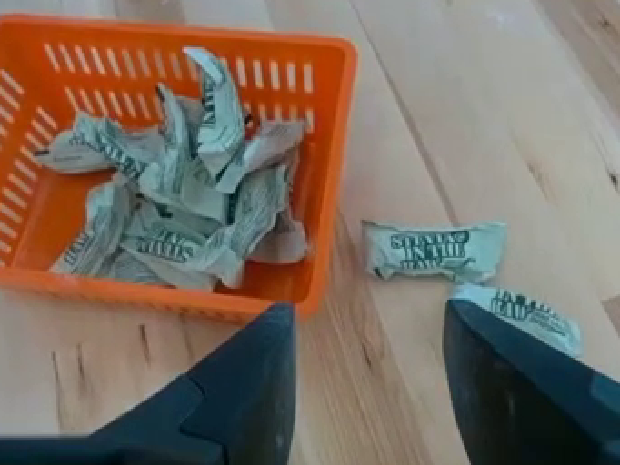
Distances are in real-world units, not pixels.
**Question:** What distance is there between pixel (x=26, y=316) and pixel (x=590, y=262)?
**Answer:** 23.7cm

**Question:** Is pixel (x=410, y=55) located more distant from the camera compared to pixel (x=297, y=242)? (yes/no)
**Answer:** Yes

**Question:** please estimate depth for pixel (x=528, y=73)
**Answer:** 28.8cm

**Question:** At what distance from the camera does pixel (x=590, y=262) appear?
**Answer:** 24.4cm

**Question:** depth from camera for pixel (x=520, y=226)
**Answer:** 25.3cm

